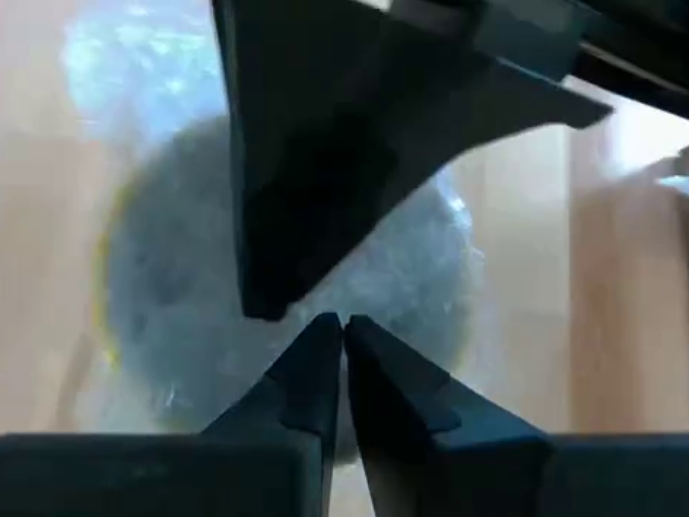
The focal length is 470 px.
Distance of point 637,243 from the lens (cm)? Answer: It's about 20.0 centimetres away.
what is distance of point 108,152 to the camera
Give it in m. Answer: Approximately 0.163 metres.
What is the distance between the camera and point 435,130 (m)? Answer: 0.067 metres or so.
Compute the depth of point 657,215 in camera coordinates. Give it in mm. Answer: The camera is 203 millimetres from point 657,215.
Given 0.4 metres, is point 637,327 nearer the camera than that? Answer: Yes.
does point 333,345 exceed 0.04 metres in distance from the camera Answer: Yes.
